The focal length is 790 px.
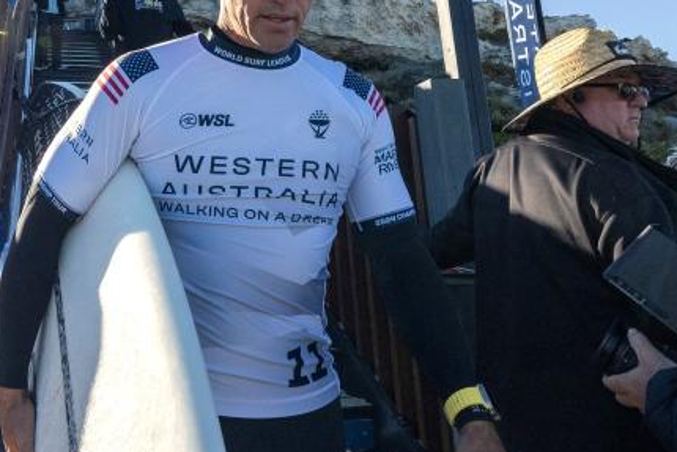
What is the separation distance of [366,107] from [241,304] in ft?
2.07

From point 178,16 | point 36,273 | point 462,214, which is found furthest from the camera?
point 178,16

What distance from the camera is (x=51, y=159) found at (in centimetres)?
176

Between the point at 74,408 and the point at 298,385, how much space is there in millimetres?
566

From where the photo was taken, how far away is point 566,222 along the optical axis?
6.87ft

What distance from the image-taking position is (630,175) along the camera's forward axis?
2086mm

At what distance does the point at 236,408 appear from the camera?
72.4 inches

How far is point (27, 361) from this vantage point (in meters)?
1.77

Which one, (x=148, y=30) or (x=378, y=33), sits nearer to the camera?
(x=148, y=30)

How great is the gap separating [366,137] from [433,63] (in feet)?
52.1

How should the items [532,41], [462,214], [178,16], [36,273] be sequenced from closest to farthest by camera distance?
[36,273] → [462,214] → [532,41] → [178,16]

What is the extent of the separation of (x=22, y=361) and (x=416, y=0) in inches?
1081

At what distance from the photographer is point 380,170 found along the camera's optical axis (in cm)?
208

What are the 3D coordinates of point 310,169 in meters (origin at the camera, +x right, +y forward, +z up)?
(-0.07, 1.91, 0.14)

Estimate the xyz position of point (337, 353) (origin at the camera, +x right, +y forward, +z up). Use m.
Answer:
(-0.02, 4.53, -0.70)

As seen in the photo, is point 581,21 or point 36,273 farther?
point 581,21

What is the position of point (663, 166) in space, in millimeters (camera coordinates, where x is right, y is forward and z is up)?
(976, 2518, 192)

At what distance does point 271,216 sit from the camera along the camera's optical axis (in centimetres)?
187

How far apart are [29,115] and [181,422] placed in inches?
206

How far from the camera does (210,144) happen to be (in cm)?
182

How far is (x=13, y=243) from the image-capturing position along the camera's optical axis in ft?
5.86

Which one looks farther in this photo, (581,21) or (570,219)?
(581,21)

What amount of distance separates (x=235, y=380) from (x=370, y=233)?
520 mm
